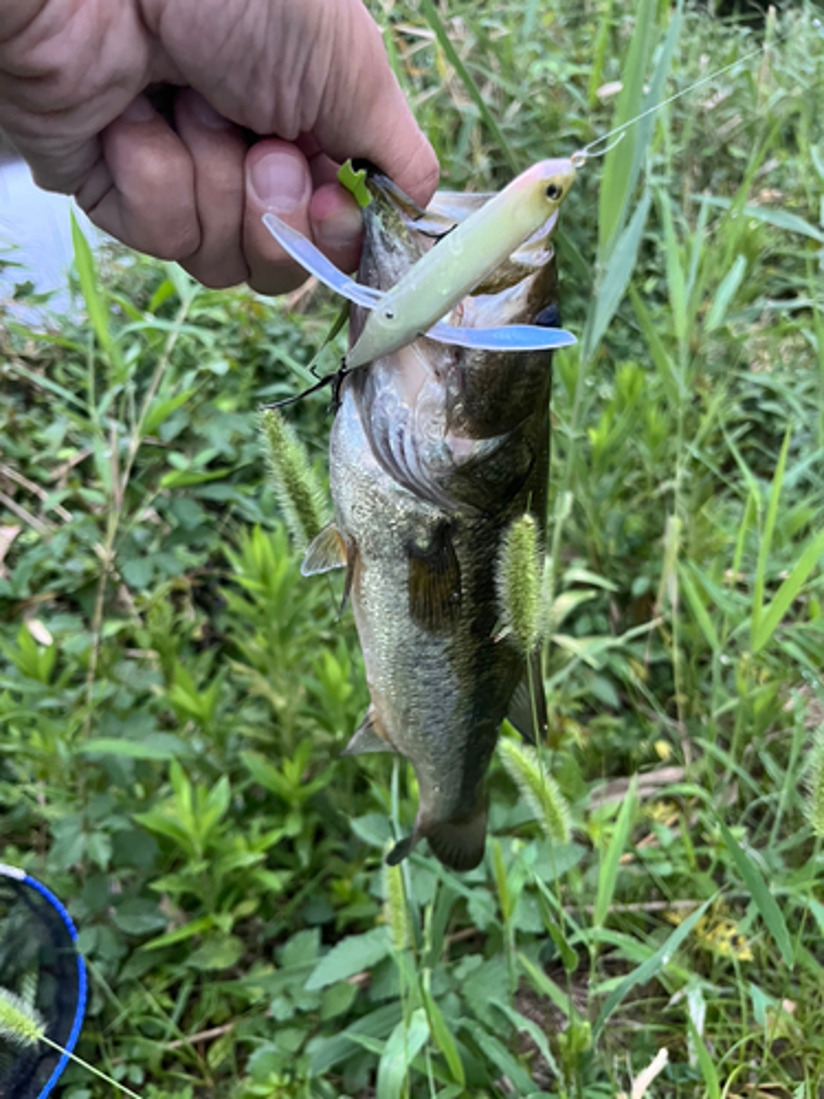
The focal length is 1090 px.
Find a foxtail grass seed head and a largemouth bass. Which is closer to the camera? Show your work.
Foxtail grass seed head: pixel (521, 583), depth ≈ 39.0 cm
Largemouth bass: pixel (442, 519), depth ≈ 43.6 cm
Comparison: 39.0 < 43.6
Closer to the camera: foxtail grass seed head
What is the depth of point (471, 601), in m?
0.454
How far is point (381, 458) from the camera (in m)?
0.426
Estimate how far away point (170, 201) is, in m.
0.492
